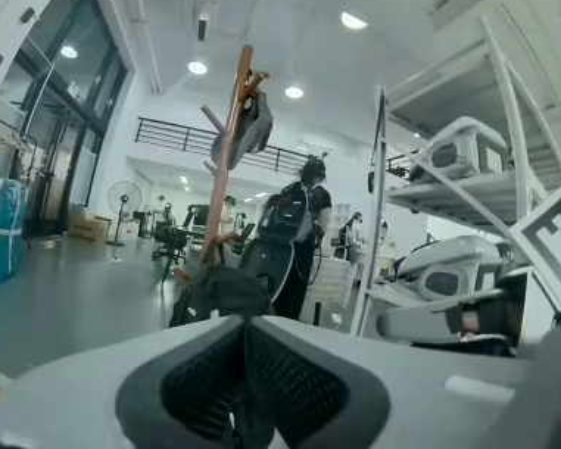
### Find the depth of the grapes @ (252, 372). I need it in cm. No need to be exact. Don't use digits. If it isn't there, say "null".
null

### Locate a backpack with one point. If it isn't there, say "null".
(217, 292)

